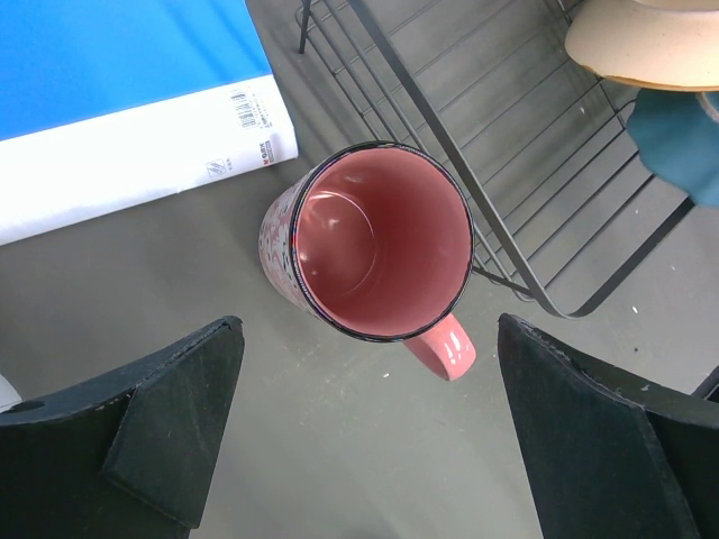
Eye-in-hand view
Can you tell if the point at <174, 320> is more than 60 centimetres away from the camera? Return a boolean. False
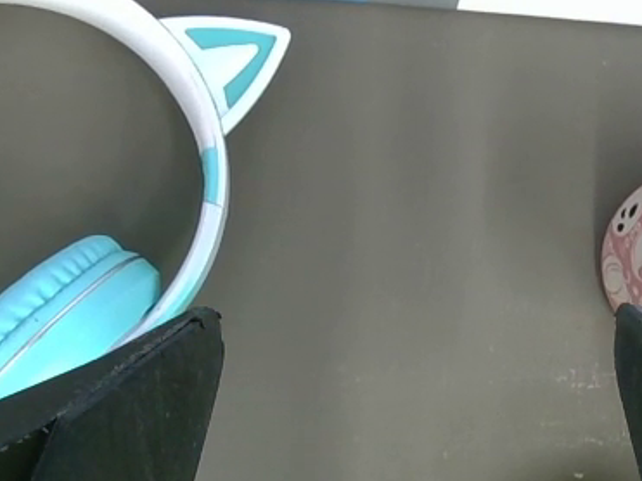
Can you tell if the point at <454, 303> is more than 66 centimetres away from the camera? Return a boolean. False
